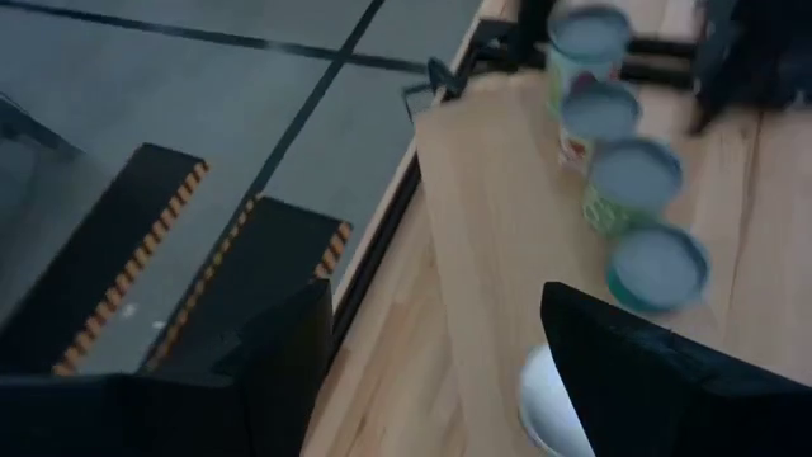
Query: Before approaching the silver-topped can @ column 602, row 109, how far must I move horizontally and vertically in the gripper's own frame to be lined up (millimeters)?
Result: Right: 148 mm, up: 36 mm.
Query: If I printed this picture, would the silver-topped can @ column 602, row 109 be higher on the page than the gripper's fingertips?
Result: Yes.
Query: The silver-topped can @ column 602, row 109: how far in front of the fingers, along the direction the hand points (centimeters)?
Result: 26 cm.
